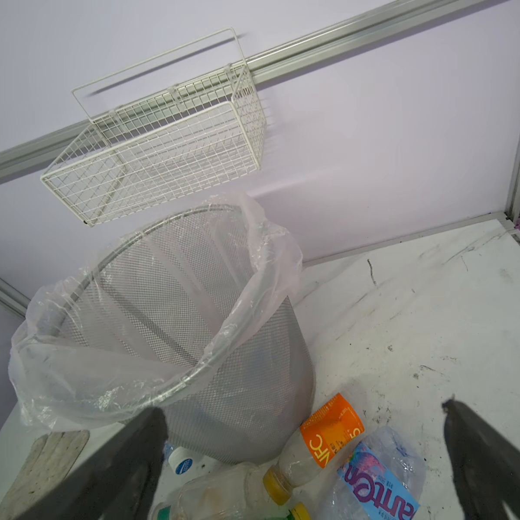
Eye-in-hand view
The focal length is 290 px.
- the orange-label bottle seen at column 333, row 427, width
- 7.5 centimeters
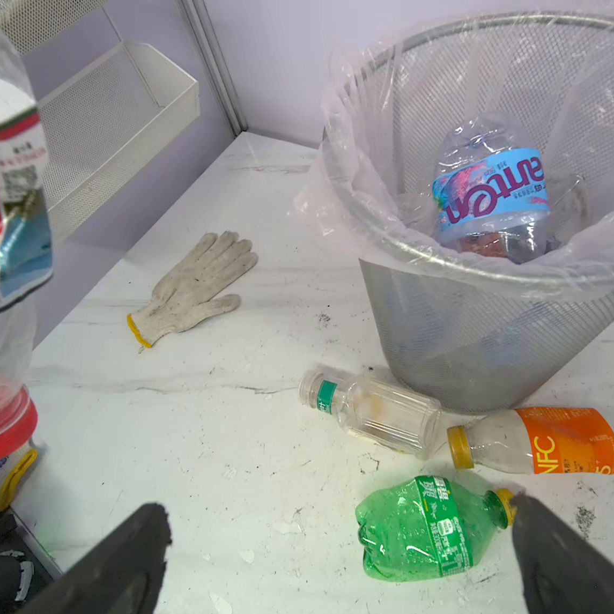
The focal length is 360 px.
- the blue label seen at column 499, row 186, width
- 4.4 centimeters
